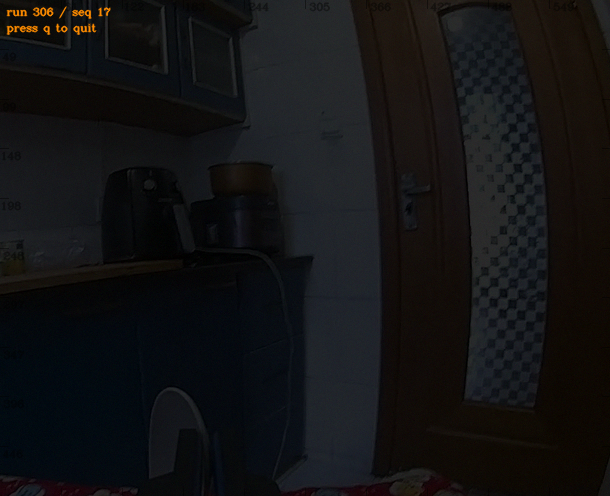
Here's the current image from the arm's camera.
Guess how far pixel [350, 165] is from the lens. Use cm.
147.0
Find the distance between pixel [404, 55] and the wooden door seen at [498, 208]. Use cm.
57.9
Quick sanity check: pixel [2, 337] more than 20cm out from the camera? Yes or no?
Yes
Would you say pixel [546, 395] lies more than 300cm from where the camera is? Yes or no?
No
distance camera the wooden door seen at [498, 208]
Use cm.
126.1
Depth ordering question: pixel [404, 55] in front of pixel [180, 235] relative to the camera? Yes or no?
No
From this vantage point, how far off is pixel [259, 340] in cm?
128.6
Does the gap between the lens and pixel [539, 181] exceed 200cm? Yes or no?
No
